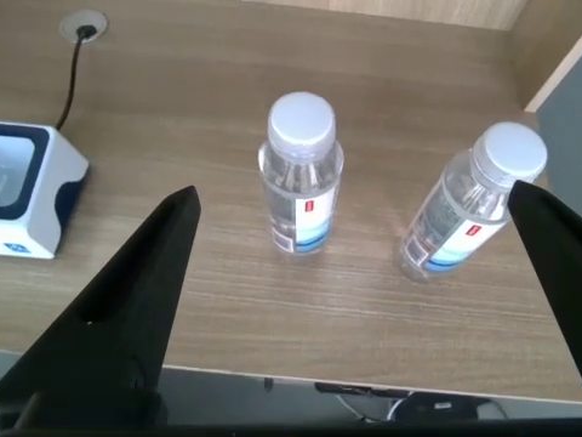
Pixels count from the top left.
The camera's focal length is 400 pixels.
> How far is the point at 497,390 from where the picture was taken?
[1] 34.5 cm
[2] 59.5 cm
1
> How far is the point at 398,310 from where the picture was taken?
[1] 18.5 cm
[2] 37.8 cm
2
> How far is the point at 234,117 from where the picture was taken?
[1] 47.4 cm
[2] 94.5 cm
1
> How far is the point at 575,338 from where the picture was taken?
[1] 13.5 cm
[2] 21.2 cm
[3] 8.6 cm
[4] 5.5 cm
3
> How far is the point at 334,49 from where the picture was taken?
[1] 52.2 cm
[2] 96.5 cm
1
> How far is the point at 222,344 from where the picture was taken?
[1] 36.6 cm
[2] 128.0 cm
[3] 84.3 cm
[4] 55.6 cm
1
